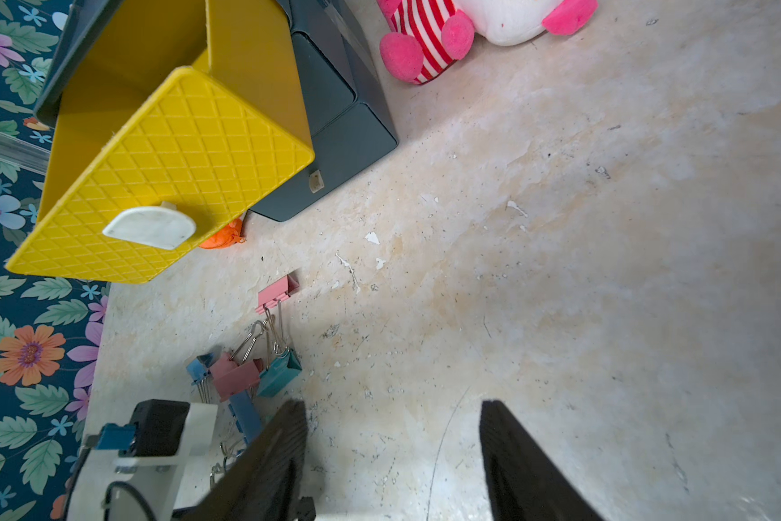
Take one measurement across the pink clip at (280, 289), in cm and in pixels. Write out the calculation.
Real span ~ 5.0 cm
Endpoints: (258, 304), (295, 281)
Span in the image = sqrt((295 - 258)**2 + (304 - 281)**2) = 44 px
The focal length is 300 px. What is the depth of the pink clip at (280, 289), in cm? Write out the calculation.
Depth = focal length * real span / span in the image = 300 * 5.0 / 44 = 34.1 cm
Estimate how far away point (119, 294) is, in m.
0.598
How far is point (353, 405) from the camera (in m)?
0.278
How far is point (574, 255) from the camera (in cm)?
22.0
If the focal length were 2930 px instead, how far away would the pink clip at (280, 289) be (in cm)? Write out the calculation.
Depth = focal length * real span / span in the image = 2930 * 5.0 / 44 = 333.0 cm
